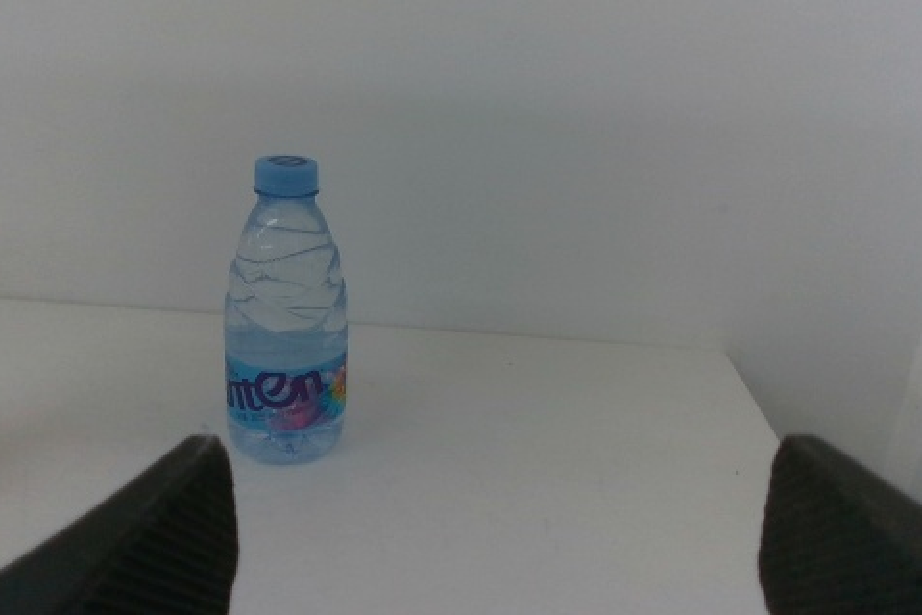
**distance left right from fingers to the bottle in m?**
left: 0.094

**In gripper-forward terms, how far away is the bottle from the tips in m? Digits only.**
0.308

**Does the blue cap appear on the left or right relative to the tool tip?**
left

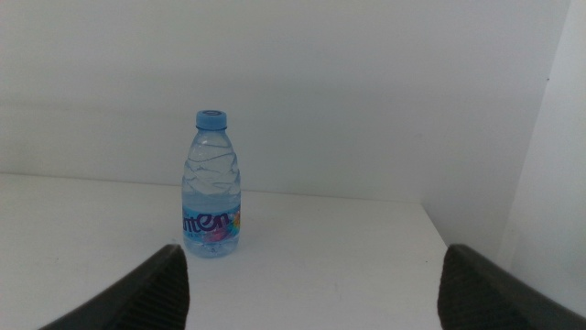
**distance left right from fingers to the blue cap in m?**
left: 0.093

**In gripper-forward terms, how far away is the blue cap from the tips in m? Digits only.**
0.320

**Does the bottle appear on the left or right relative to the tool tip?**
left

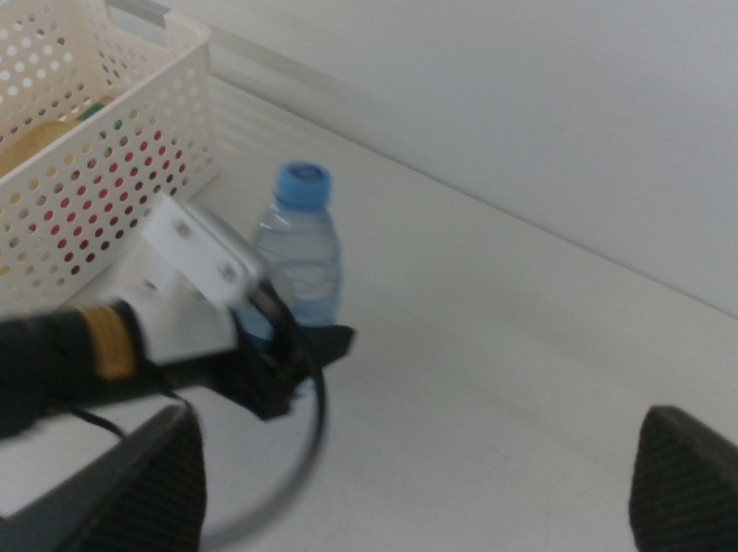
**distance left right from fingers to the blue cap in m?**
left: 0.049

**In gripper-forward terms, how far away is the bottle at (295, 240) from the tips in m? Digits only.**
0.285

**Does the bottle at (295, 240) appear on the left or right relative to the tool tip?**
left

